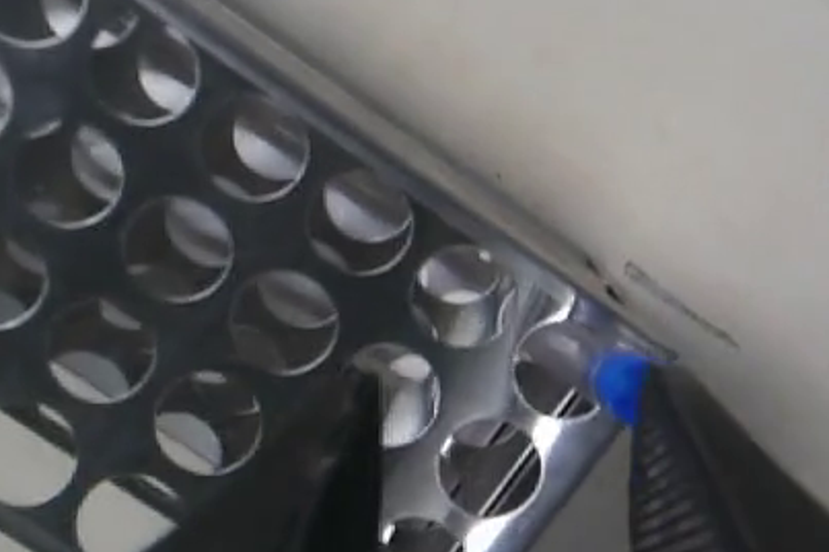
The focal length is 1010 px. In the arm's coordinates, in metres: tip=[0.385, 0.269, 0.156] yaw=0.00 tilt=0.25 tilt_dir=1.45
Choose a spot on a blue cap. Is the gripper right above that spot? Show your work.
Blue cap: at (622, 371)
Going straight down, the gripper lands at: (492, 280)
Gap right in the image ≈ 0.022 m
Gap up in the image ≈ -0.008 m
Image right, in the arm's axes = (cos(yaw), sin(yaw)) = (cos(0.00), sin(0.00)) = (1.000, 0.000)
Image up, in the arm's axes = (-sin(yaw), cos(yaw)) = (0.000, 1.000)
Move = gap right · image right + gap up · image up = 0.022 · (1.000, 0.000) + (-0.008) · (0.000, 1.000) = (0.022, -0.008) m
Target = tip + move = (0.385, 0.269) + (0.022, -0.008) = (0.407, 0.261) m
Distance to move = √(0.022² + (-0.008)²) = 0.023 m
Lined up (within 0.02 m)? 0.023 ≥ 0.02, so no
